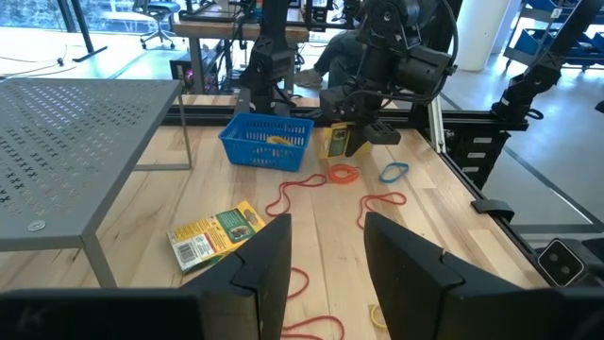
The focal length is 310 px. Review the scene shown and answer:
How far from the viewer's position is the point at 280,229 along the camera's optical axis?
0.089 meters

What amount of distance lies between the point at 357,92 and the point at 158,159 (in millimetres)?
372

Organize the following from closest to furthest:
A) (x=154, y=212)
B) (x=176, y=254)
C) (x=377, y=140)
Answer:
(x=176, y=254) → (x=154, y=212) → (x=377, y=140)

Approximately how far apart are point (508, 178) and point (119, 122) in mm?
2453

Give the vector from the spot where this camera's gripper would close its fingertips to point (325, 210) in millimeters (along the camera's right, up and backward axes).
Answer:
(22, -37, -355)

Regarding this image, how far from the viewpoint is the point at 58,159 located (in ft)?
0.869

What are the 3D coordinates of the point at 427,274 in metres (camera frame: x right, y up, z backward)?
(0.026, -0.022, -0.064)

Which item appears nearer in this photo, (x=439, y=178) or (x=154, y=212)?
(x=154, y=212)

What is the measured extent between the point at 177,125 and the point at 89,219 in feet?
1.641

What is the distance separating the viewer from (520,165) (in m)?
2.303

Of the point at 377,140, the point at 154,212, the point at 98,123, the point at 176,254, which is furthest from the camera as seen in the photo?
the point at 377,140

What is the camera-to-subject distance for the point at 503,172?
221.6 cm

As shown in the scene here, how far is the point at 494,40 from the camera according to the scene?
12.718ft

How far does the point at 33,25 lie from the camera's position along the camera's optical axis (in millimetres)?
3610

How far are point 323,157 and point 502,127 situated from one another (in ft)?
1.535

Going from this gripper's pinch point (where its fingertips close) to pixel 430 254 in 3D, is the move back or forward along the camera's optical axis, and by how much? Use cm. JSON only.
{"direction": "back", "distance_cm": 3.7}

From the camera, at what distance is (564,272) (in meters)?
0.348

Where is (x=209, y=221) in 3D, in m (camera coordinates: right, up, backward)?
(-0.127, -0.065, -0.412)

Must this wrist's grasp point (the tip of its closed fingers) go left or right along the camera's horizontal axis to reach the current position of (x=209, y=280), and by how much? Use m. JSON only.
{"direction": "left", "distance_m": 0.029}

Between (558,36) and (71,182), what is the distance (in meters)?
0.850

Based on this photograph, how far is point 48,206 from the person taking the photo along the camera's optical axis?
21.5 centimetres

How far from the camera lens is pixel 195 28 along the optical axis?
1.706 metres

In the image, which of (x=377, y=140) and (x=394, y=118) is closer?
(x=377, y=140)

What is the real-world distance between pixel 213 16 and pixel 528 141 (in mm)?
2735

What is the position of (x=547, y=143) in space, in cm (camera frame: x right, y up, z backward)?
(213.3, 26.1, -264.4)

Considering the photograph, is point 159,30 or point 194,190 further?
point 159,30

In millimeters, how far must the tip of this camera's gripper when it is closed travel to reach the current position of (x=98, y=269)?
200
